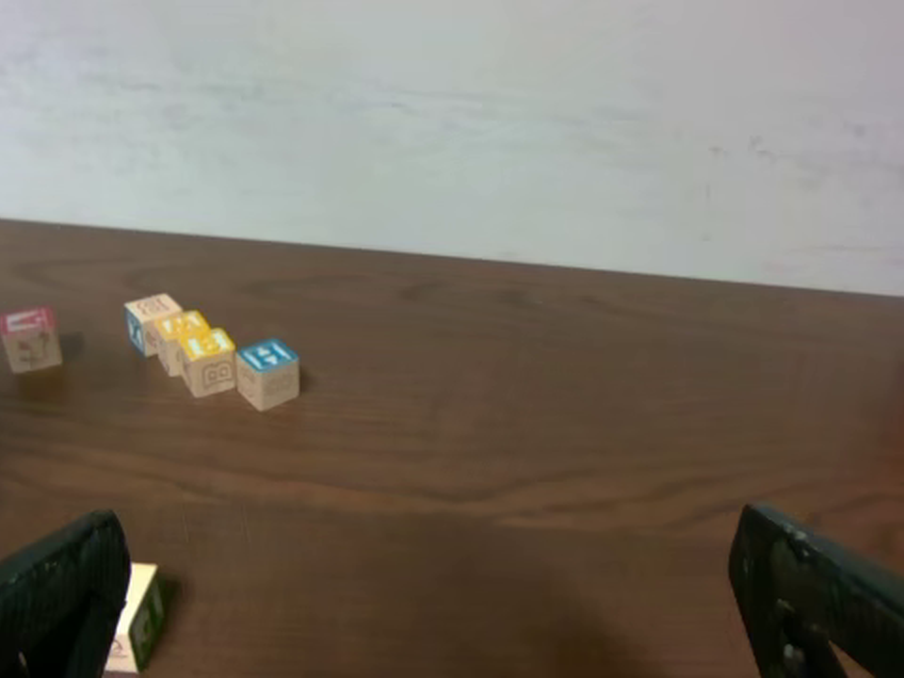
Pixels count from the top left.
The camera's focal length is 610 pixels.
How far sideways must you move the gripper to be aligned with the ball-marked block at (x=155, y=307) in centimetres? Use a full sentence. Answer: The side offset from the fingertips to the ball-marked block at (x=155, y=307) works out to 18.3 cm left.
How far is the bug-marked block at (x=268, y=364) from the end effector fingertips in centimetres? Use a full sentence. Answer: Measured at the fingertips, my distance to the bug-marked block at (x=268, y=364) is 29.7 cm.
In this picture, how far from the camera is the ball-marked block at (x=155, y=307) in centimetres? Use a full sentence. Answer: The distance from the camera to the ball-marked block at (x=155, y=307) is 42.3 cm.
